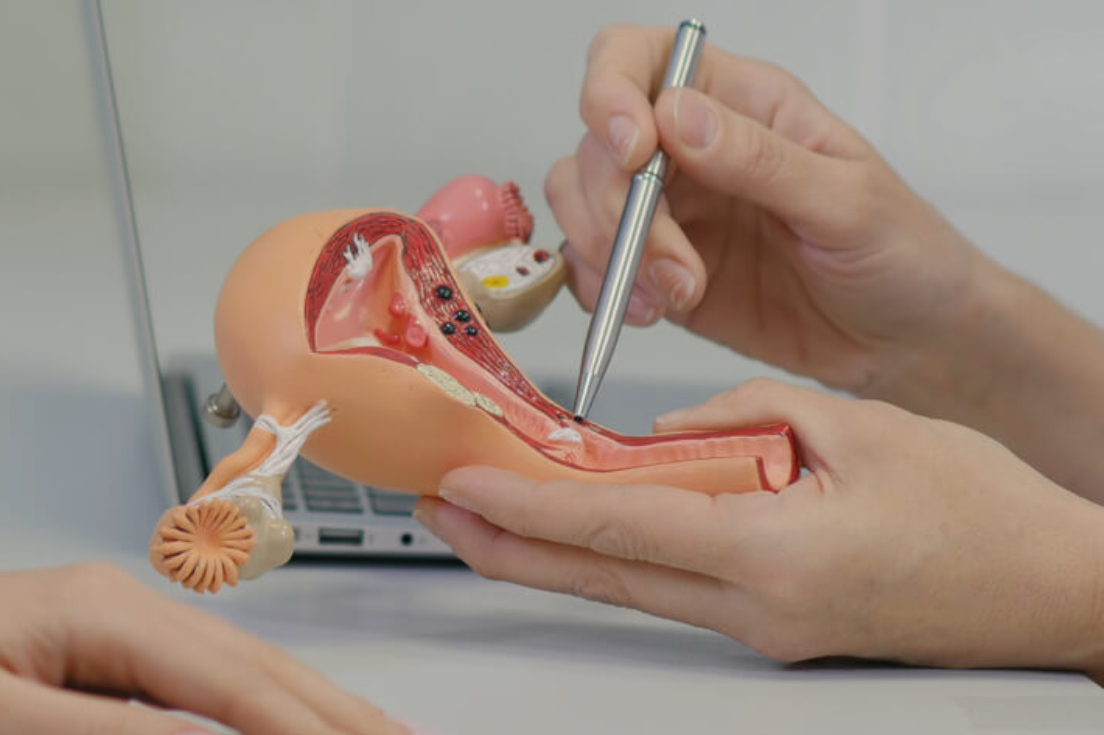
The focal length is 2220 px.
> Let me check the distance from the surface at column 167, row 277 to the silver metal pen at pixel column 633, row 233. Tell me briefly.
Roughly 16 centimeters.
> Of the silver metal pen and the surface at column 221, row 693, which is a longer way from the camera? Answer in a sentence.
The silver metal pen is further away.
> Guess how far the uterus anatomy model at pixel column 406, row 376 is from the lens. Tell me briefly.
Close to 59 centimeters.
> please estimate depth for the surface at column 790, row 575
Answer in a sentence.
It's roughly 58 centimeters from the lens.
> depth check: the surface at column 1093, row 589 beyond the surface at column 167, row 277?
nope
> how far apart the surface at column 1093, row 589 and the uterus anatomy model at pixel column 406, row 376
Answer in a sentence.
They're about 19 centimeters apart.
